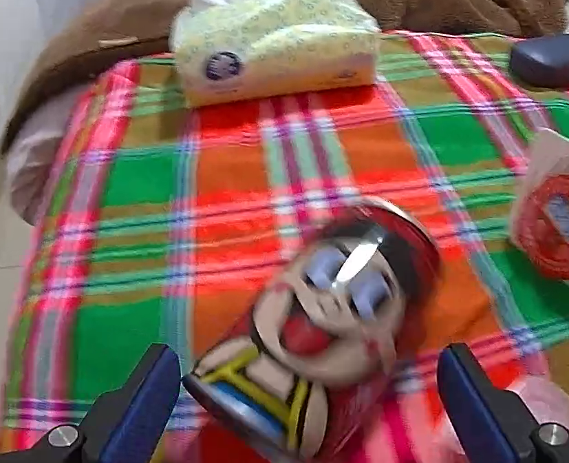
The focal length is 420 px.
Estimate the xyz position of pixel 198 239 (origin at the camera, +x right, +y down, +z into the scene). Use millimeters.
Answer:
(-40, 4, 194)

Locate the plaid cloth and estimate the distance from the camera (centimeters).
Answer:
[248,167], 22.6 centimeters

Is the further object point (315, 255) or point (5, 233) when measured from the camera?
point (5, 233)

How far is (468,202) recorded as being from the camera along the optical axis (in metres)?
0.20

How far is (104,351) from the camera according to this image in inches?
6.16

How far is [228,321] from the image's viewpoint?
0.16 m

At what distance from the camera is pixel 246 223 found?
0.20 metres

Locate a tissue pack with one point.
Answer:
(276, 50)

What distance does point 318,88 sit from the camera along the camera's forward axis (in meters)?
0.27

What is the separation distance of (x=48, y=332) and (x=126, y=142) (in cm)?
13.4

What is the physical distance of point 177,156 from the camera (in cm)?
23.8

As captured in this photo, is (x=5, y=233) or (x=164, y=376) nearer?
(x=164, y=376)

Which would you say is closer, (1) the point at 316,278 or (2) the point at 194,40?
(1) the point at 316,278

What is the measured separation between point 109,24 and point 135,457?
0.44 metres

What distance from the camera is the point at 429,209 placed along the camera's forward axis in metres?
0.20

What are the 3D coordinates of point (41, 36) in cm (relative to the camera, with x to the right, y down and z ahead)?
(-89.9, -70.7, 124.5)

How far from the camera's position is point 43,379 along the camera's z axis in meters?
0.15

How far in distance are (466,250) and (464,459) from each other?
0.309ft

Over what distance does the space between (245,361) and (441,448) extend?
76 millimetres
